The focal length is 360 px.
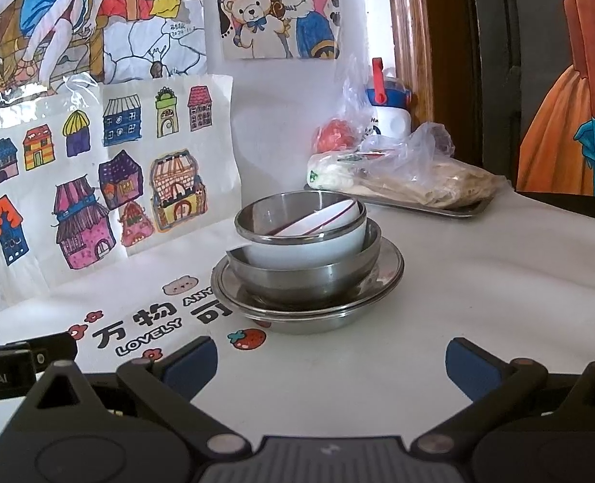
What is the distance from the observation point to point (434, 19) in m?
0.56

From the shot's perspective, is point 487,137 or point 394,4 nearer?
point 394,4

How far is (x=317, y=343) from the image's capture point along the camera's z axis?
0.26 m

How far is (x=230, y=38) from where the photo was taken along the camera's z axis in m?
0.47

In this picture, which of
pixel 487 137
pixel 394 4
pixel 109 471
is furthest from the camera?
pixel 487 137

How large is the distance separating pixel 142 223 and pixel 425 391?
403mm

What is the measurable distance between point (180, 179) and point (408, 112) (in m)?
0.41

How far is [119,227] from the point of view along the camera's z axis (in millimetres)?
434

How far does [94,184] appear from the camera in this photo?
39.7cm

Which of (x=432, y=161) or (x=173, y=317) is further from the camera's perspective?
(x=432, y=161)

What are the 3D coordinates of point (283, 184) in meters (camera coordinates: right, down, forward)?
(-0.024, -0.098, 0.609)

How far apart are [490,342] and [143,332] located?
286mm

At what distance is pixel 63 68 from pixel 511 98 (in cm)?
89.6

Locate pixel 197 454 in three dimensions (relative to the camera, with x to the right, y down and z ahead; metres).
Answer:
(-0.018, 0.036, 0.052)

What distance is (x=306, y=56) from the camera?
0.57 metres

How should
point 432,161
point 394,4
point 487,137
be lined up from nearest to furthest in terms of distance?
point 432,161
point 394,4
point 487,137

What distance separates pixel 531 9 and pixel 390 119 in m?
0.53

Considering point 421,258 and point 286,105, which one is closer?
point 421,258

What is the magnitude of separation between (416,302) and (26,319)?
42.0 cm

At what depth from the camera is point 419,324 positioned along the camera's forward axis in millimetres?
260

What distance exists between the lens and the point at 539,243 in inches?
13.75

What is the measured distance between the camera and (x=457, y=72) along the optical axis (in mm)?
656

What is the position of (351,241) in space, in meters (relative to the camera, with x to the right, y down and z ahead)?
(0.039, 0.000, 0.256)
